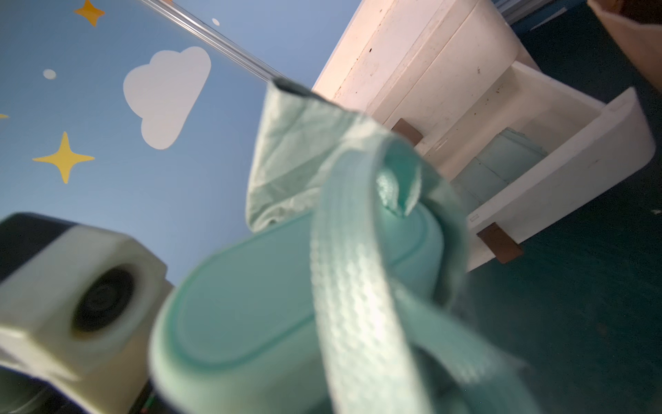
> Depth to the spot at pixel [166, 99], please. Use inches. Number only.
25.5
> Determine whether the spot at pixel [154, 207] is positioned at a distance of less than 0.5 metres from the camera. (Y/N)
N
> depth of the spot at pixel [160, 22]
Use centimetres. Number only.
64.4
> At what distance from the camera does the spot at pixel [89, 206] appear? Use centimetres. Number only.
58.2
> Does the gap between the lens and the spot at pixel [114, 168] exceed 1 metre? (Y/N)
N
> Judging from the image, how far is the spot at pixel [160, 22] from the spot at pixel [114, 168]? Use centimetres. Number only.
39.7
